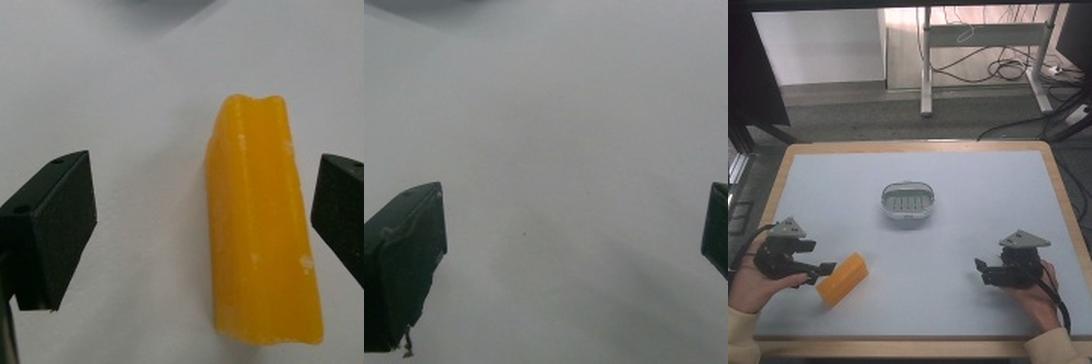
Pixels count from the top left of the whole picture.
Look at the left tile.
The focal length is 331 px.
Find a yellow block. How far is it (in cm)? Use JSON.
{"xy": [260, 228], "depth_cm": 13.3}
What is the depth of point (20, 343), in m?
0.16
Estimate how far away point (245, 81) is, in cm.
23.8
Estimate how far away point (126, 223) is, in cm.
19.1
